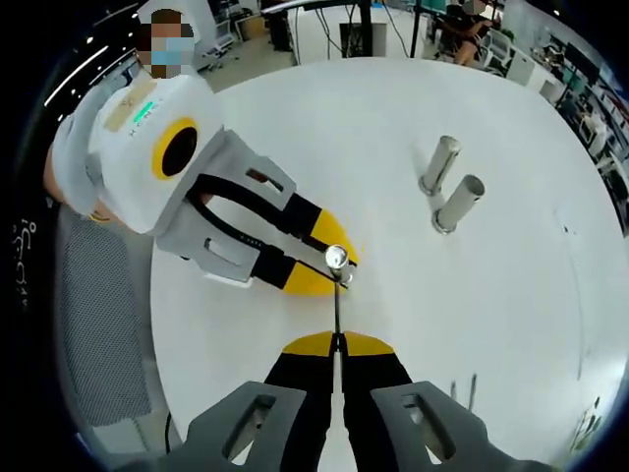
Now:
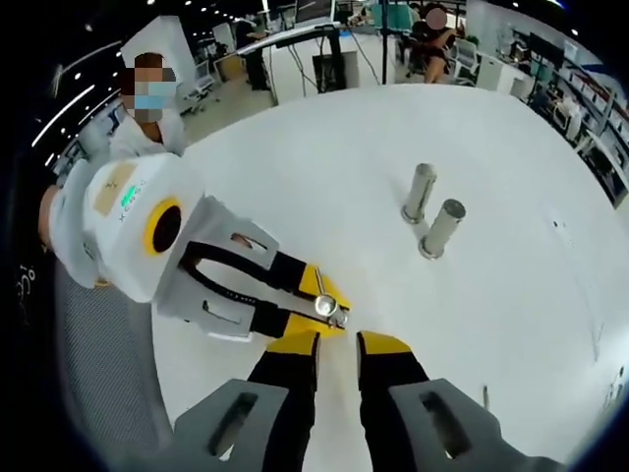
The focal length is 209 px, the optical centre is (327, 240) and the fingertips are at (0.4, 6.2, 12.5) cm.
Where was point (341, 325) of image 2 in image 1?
[345, 284]
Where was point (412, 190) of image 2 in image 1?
[432, 161]
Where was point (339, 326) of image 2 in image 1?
[343, 285]
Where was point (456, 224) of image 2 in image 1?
[474, 202]
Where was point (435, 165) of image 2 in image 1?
[459, 141]
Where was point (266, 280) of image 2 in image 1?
[277, 223]
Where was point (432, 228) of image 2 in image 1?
[448, 202]
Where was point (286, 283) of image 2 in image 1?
[297, 228]
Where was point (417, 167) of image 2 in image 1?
[440, 139]
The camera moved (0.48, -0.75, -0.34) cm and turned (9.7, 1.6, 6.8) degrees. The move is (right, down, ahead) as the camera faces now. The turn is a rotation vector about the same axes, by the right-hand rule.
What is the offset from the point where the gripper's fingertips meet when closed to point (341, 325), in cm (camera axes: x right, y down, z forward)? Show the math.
In image 1: (345, 284)
Lens distortion: small
With the camera's turn undone = (345, 284) rotated by (-9.7, -1.6, -6.8) degrees = (347, 320)
Parallax in x = 347 − 341 = 6 px, too small to triangulate
Estimated depth ≈ 15.0 cm
Right of the camera ≈ 1.0 cm
Down from the camera ≈ 6.6 cm
Offset = (right, down, depth) − fingertips = (1.0, 6.6, 15.0) − (0.4, 6.2, 12.5) = (0.6, 0.4, 2.5) cm
Between the fingers? no
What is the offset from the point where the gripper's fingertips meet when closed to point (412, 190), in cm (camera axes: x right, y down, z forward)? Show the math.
In image 1: (432, 161)
Lens distortion: too large to triangulate
Estimated depth ≈ 17.8 cm
Right of the camera ≈ 7.8 cm
Down from the camera ≈ -4.6 cm
Offset = (right, down, depth) − fingertips = (7.8, -4.6, 17.8) − (0.4, 6.2, 12.5) = (7.4, -10.8, 5.3) cm
Between the fingers? no
